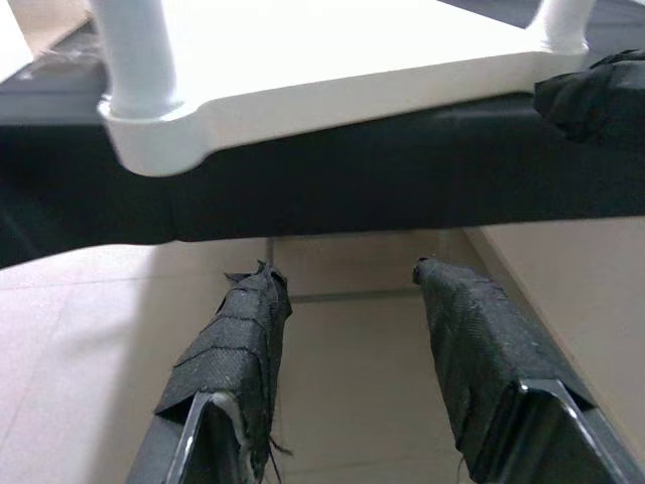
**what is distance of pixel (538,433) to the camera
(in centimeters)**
Around 6 cm.

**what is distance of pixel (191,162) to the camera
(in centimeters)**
Around 24 cm.

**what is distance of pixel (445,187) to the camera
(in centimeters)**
Around 33 cm.

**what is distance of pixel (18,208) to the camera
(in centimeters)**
Around 30 cm.

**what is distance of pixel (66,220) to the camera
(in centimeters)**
Around 32 cm.

